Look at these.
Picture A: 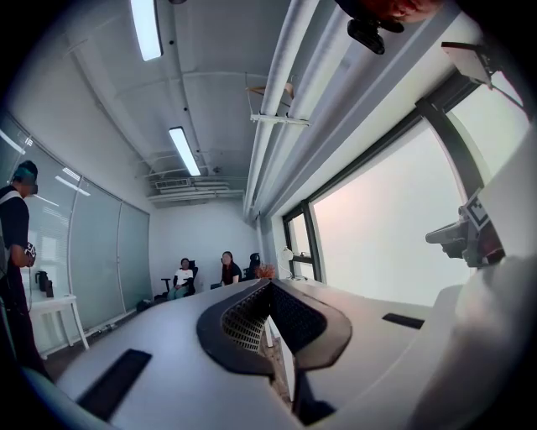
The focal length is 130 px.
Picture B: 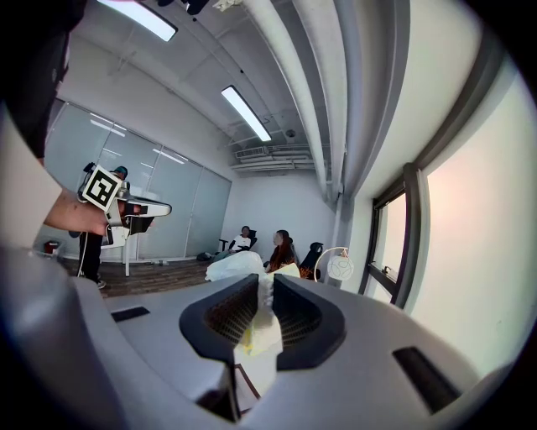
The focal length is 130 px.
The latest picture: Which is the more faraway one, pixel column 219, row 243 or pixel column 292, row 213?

That would be pixel column 219, row 243.

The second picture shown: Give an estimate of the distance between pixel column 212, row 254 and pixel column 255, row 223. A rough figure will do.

Approximately 159cm.

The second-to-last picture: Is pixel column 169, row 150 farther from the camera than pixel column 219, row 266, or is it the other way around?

Pixel column 219, row 266, it's more distant.

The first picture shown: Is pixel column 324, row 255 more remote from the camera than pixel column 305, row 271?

No.

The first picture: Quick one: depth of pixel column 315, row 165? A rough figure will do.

Its depth is about 107cm.

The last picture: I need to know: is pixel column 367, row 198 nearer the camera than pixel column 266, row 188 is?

Yes.

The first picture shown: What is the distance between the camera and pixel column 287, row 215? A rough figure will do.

Looks like 254cm.

